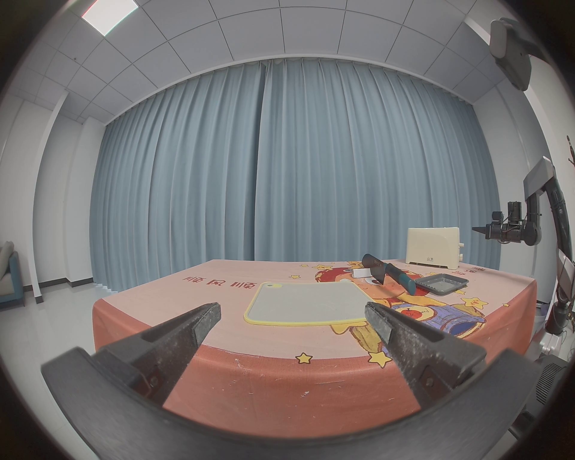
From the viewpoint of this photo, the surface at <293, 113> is 1085 millimetres away.
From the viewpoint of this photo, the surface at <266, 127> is 1039 millimetres away.
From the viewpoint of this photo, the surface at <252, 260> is 1155 millimetres away.
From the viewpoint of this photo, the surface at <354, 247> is 1095 millimetres away.
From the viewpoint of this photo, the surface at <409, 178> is 1041 millimetres away.
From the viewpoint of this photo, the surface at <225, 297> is 310 millimetres away.
